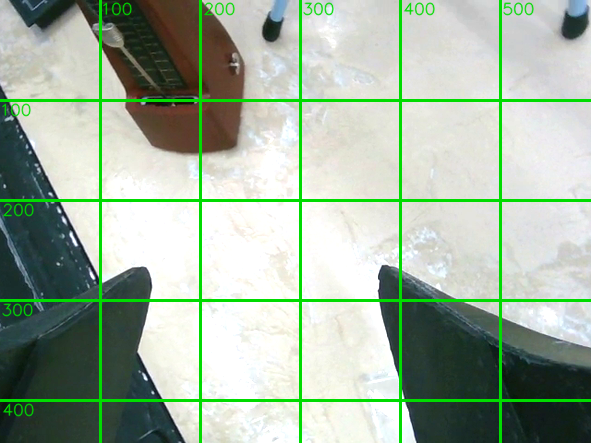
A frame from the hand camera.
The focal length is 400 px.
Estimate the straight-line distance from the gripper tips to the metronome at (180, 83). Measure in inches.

Estimated at 9.5 inches.

